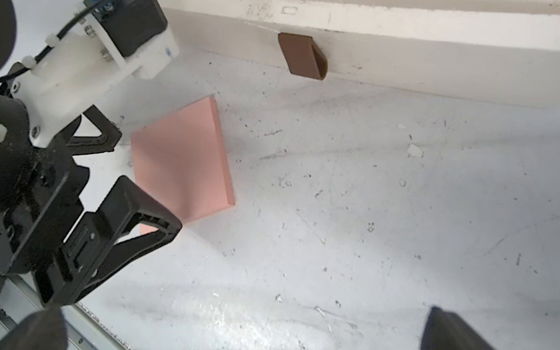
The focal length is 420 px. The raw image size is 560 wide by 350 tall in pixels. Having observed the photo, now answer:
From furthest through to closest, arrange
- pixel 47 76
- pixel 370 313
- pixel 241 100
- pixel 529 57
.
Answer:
1. pixel 241 100
2. pixel 370 313
3. pixel 47 76
4. pixel 529 57

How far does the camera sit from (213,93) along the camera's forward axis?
31.1 cm

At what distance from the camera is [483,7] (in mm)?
246

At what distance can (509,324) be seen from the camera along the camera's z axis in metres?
0.225

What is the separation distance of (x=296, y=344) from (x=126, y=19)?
0.196m

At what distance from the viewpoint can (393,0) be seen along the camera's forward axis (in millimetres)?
267

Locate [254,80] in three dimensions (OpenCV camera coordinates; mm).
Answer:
(-20, -66, 299)

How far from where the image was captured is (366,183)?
0.848 feet

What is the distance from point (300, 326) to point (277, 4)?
0.173 meters

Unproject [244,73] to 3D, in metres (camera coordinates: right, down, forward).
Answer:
(-0.028, -0.072, 0.303)

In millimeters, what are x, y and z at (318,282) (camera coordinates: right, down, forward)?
(21, 57, 262)

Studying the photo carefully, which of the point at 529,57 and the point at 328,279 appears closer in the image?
the point at 529,57

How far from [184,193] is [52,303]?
11.1 cm

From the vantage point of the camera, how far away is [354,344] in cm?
25.1

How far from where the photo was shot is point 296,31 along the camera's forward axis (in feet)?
0.705

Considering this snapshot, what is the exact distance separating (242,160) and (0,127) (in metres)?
0.152

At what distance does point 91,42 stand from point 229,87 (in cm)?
12.2

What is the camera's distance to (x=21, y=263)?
211 mm

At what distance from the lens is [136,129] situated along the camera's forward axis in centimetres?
33.5

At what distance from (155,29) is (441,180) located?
0.573 ft

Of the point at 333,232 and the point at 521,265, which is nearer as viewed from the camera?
the point at 521,265

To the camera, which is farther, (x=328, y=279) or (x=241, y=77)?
(x=241, y=77)

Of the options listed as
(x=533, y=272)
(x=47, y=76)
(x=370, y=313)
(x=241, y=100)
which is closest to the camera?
(x=47, y=76)
